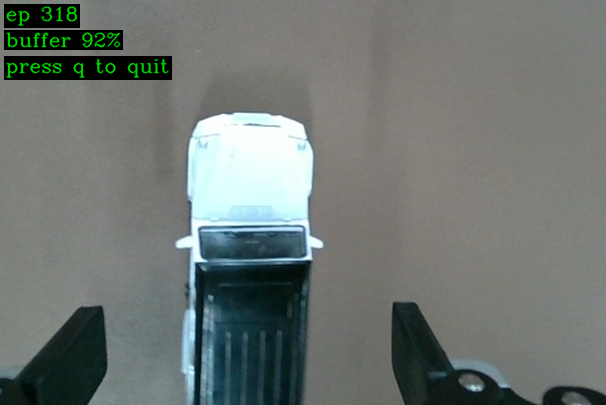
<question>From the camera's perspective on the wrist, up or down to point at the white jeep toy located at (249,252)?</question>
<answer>up</answer>
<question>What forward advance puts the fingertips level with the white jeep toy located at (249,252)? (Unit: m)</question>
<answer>0.014</answer>
